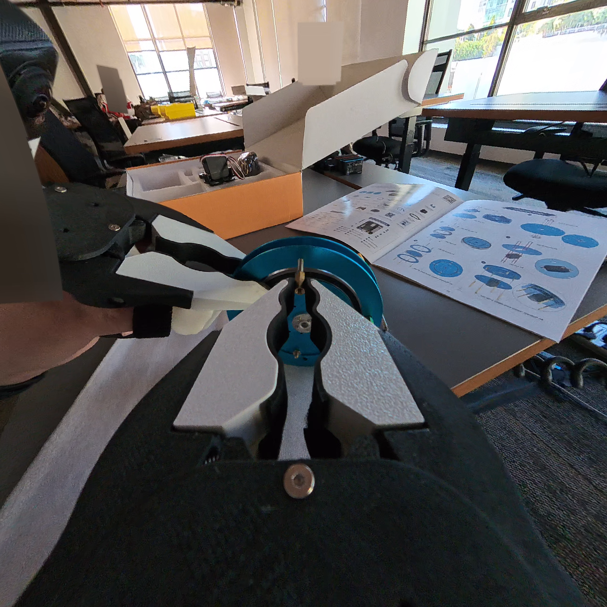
**Question:** Please identify which of the point at [80, 309] and the point at [283, 356] is nearest the camera.
**Answer:** The point at [80, 309]

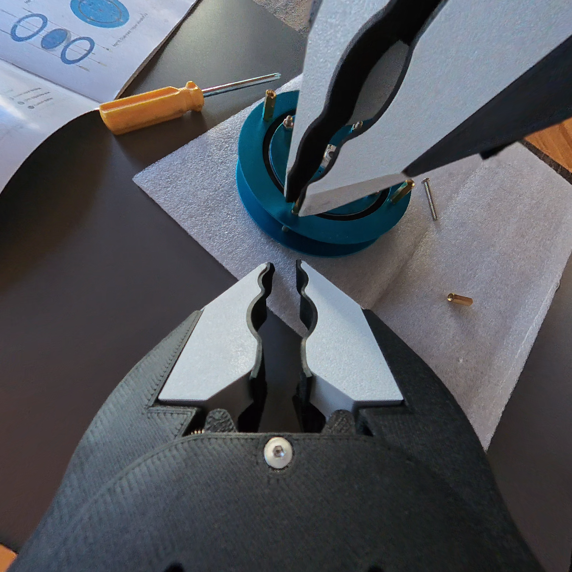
**Question:** Please identify which of the point at [427, 143] and the point at [120, 136] is nearest the camera.
**Answer:** The point at [427, 143]

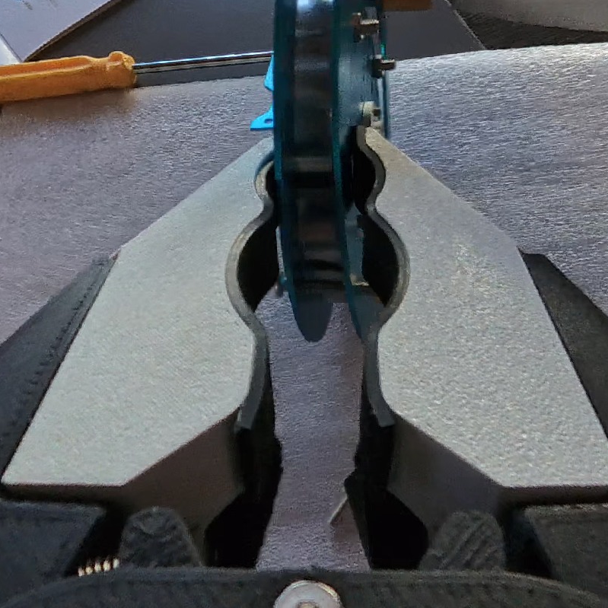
**Question:** Please identify which of the point at [399, 450] and the point at [111, 95] is nearest the camera.
**Answer:** The point at [399, 450]

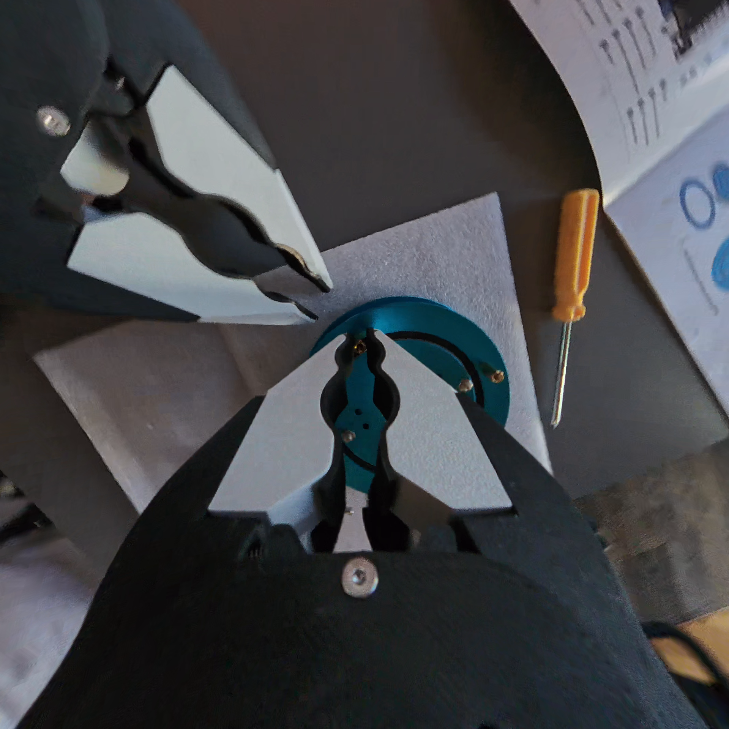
**Question:** Please identify which of the point at [345, 512] and the point at [442, 45] is nearest the camera.
**Answer:** The point at [442, 45]

